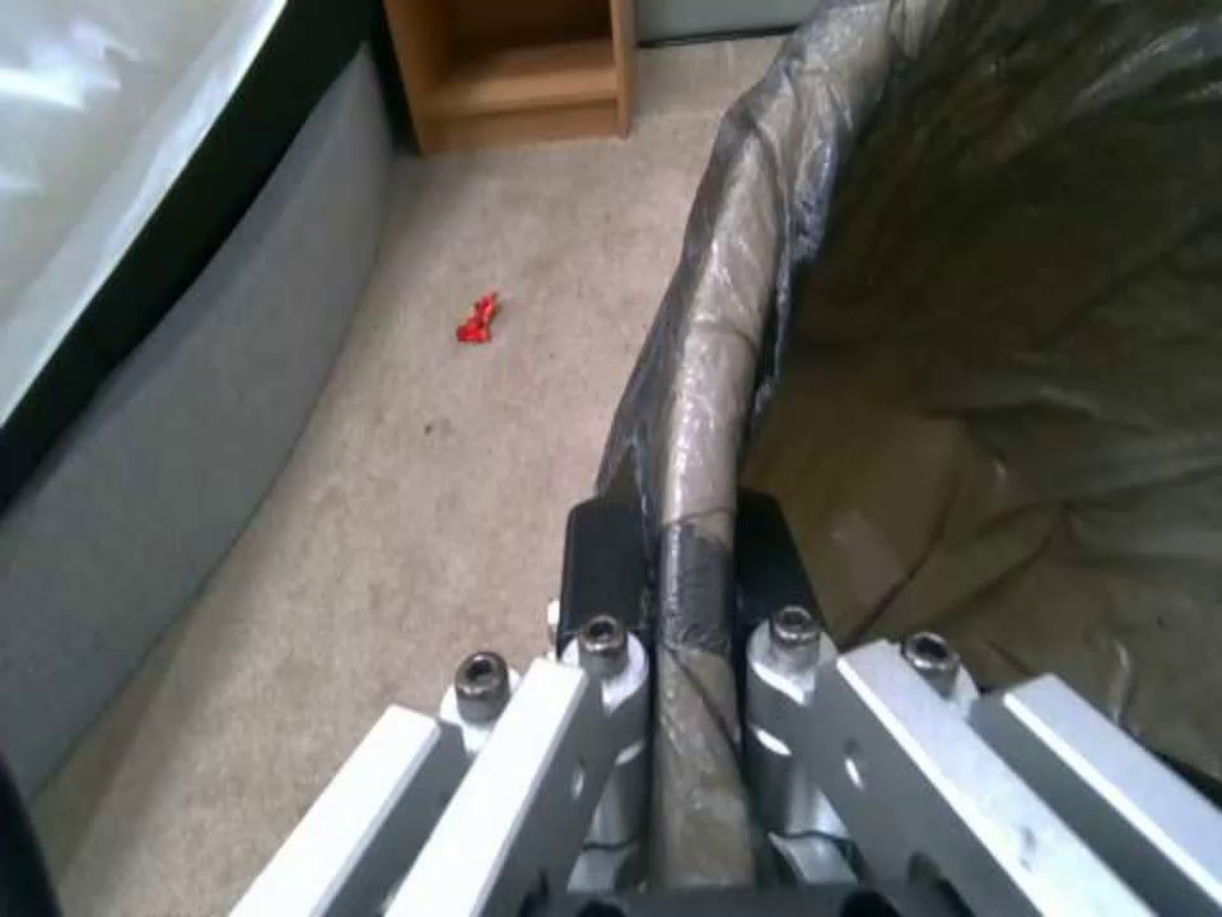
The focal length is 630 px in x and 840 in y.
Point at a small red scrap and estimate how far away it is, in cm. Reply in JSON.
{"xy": [477, 329], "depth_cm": 82.8}
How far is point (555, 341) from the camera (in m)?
0.803
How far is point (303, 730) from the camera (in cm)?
53.4
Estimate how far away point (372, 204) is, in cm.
91.5
